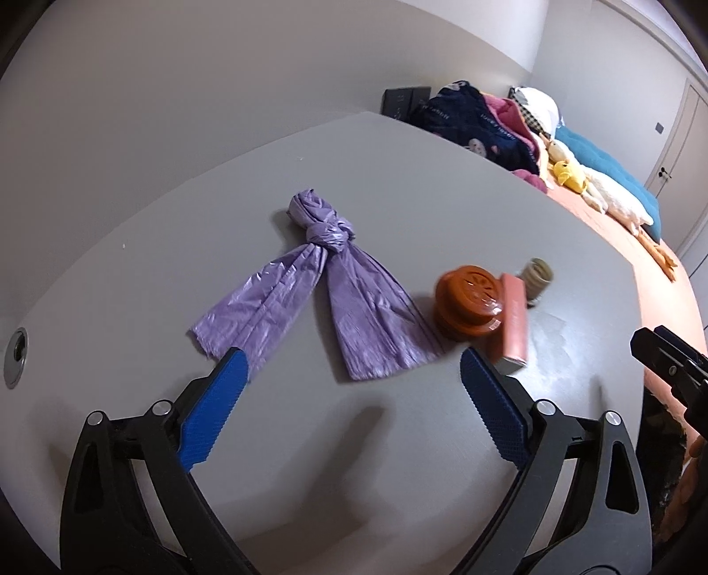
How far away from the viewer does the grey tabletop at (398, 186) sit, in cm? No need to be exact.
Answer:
25 cm
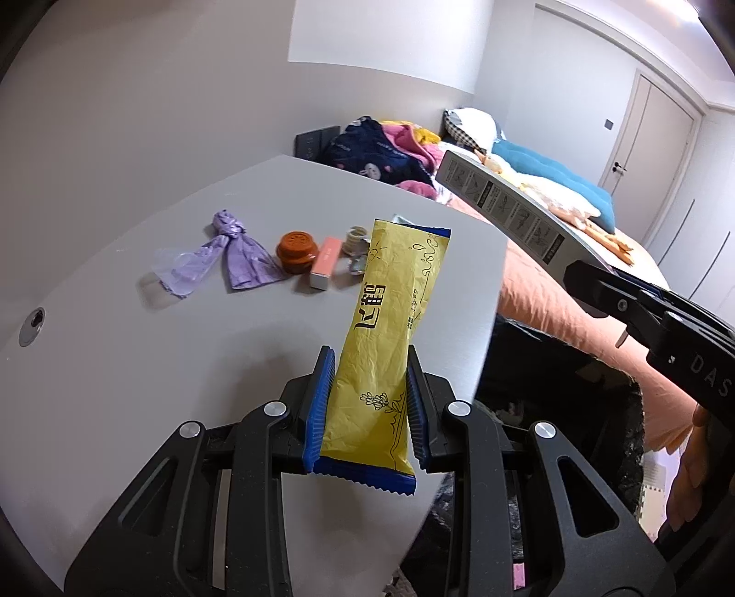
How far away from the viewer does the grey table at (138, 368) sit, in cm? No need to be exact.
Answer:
18 cm
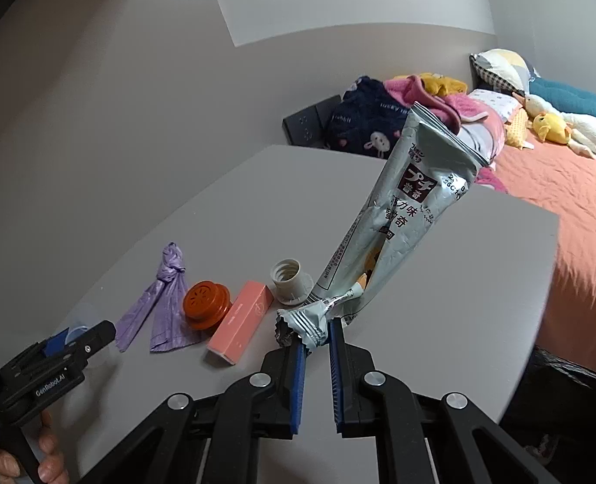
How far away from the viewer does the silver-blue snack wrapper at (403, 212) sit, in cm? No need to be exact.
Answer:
12 cm
